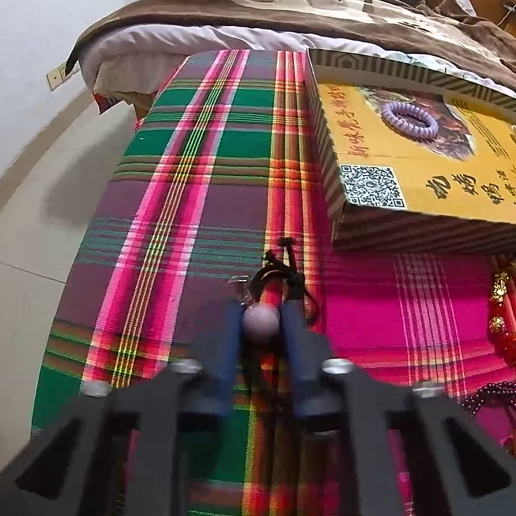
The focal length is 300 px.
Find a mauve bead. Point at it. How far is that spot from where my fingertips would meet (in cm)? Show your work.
Where the fingertips would meet: pixel (263, 308), depth: about 13.1 cm
Mauve bead: pixel (262, 323), depth: about 11.4 cm
Ahead = object depth - fingertip depth = 11.4 - 13.1 = -1.7 cm
Right of the fingertips: about 0.0 cm
Down from the fingertips: about 0.2 cm
Straight-line distance = sqrt(ahead^2 + right^2 + down^2) = sqrt((-1.7)^2 + 0.0^2 + 0.2^2) = 1.7 cm
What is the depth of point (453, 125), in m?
0.241
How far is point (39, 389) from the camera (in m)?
0.097
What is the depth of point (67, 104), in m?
1.141
